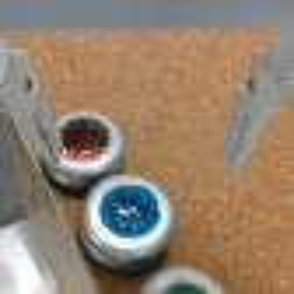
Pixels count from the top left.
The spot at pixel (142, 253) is 1.3 inches above the work surface.
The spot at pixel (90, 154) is 1.4 inches above the work surface.
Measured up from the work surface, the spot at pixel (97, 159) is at 1.4 inches.
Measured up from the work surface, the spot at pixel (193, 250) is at 0.0 inches.
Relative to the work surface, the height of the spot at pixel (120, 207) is 1.6 inches.
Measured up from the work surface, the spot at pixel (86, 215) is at 1.4 inches.
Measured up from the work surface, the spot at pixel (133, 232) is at 1.6 inches.
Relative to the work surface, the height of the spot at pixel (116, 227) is 1.6 inches.
